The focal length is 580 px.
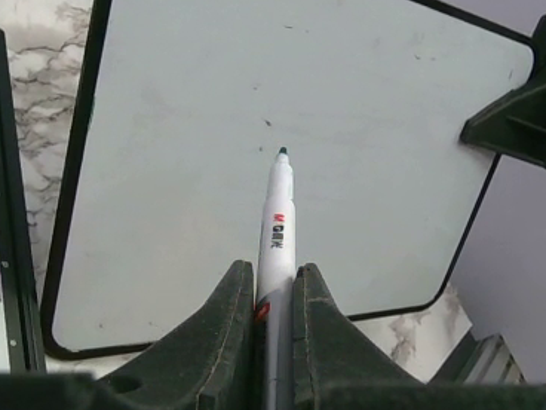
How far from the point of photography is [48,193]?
1.060 feet

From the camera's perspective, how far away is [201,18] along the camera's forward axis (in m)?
0.249

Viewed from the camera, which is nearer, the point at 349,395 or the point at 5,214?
the point at 349,395

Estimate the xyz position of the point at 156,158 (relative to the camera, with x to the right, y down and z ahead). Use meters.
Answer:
(-0.052, -0.021, 0.265)

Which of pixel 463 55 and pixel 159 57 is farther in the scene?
pixel 463 55

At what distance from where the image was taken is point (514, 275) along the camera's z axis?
76.9cm

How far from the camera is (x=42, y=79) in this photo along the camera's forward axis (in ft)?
1.179

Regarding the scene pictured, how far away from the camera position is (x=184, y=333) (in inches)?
3.91

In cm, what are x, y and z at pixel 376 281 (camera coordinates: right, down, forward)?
(7.0, 5.2, 39.3)

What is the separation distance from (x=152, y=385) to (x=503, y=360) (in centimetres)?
79.0

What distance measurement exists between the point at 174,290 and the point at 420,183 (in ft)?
0.575

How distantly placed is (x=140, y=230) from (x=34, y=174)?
0.087 meters

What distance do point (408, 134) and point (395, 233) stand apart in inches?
2.76

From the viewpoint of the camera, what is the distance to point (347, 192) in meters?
0.342

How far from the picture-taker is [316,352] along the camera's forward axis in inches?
3.52

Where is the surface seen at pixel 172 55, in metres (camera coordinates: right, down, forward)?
(-0.042, -0.063, 0.249)

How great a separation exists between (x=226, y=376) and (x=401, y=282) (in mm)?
346

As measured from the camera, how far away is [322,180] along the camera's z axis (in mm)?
327

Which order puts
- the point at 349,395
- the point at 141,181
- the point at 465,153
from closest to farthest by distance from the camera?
the point at 349,395, the point at 141,181, the point at 465,153

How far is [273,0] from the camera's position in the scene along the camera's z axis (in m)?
0.264

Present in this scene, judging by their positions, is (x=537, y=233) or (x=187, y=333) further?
(x=537, y=233)

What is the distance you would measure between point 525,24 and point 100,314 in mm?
669

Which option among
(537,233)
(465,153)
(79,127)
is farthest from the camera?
(537,233)
